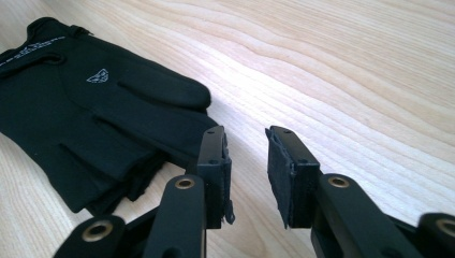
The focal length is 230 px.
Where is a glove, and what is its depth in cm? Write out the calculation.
Position in the image: (103, 115)
Opposite edges: (59, 193), (126, 51)
Size in pixels = sqrt((126 - 59)^2 + (193 - 51)^2) = 157 px
Real size ≈ 11.5 cm
Depth = focal length * real size / size in pixels = 230 * 11.5 / 157 = 16.8 cm
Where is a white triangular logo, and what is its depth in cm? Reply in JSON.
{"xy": [100, 77], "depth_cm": 17.7}
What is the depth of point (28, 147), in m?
0.159
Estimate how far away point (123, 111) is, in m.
0.158
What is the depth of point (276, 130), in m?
0.096
